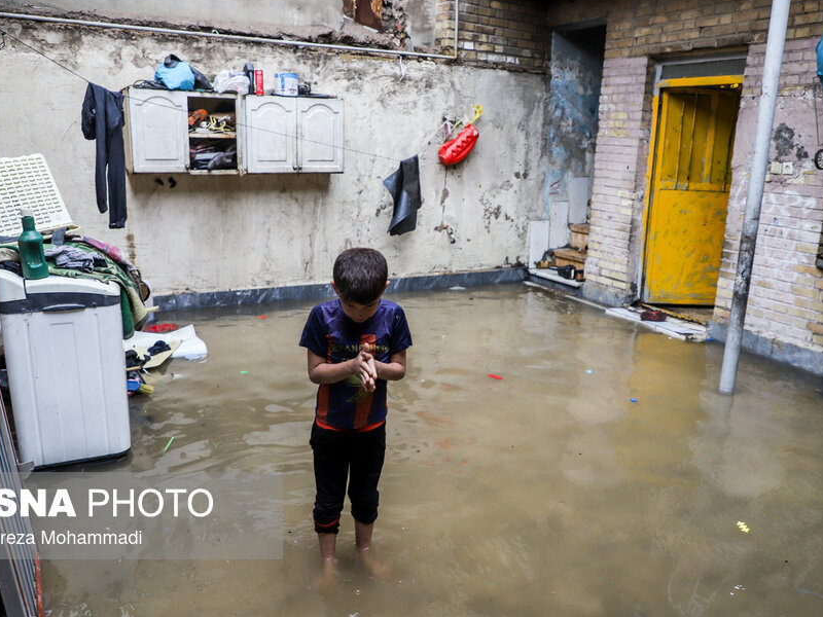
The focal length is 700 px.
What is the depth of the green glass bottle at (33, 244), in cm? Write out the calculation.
Edges: (24, 209), (37, 279)
Real span ≈ 35.3 cm
Span in pixels = √((37 - 24)² + (279 - 209)²) = 71 px
Depth = focal length · real span / span in pixels = 700 · 35.3 / 71 = 348.0 cm
